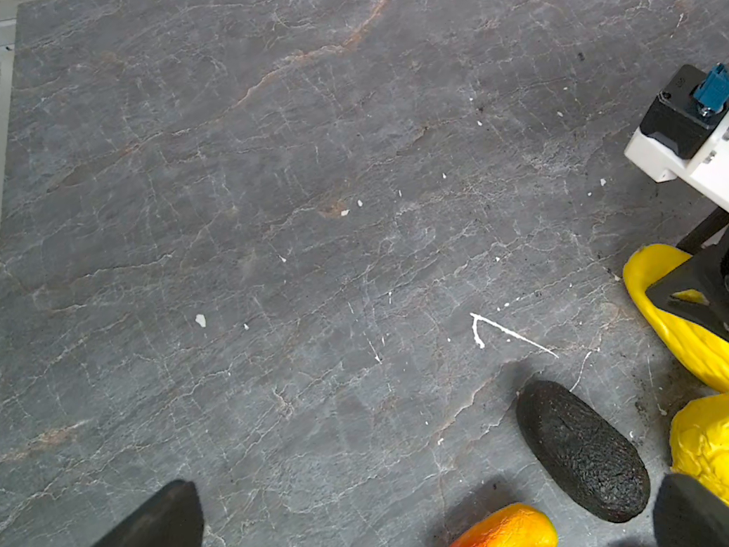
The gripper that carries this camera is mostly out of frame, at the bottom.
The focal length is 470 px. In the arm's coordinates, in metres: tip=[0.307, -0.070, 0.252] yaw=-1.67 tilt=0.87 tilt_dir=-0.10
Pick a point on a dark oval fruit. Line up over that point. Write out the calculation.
Dark oval fruit: pixel (592, 460)
Going straight down, the gripper lands at: (425, 474)
Offset right in the picture ≈ 0.101 m
Offset up in the picture ≈ 0.007 m
Picture right, in the arm's axes = (cos(yaw), sin(yaw)) = (cos(-1.67), sin(-1.67)) = (-0.099, -0.995)
Picture up, in the arm's axes = (-sin(yaw), cos(yaw)) = (0.995, -0.099)
Move = offset right × picture right + offset up × picture up = 0.101 × (-0.099, -0.995) + 0.007 × (0.995, -0.099) = (-0.003, -0.101) m
New position = tip + move = (0.307, -0.070) + (-0.003, -0.101) = (0.304, -0.171) m
Distance to move = √((-0.003)² + (-0.101)²) = 0.101 m
Lined up already (within 0.02 m)? 0.101 ≥ 0.02, so no
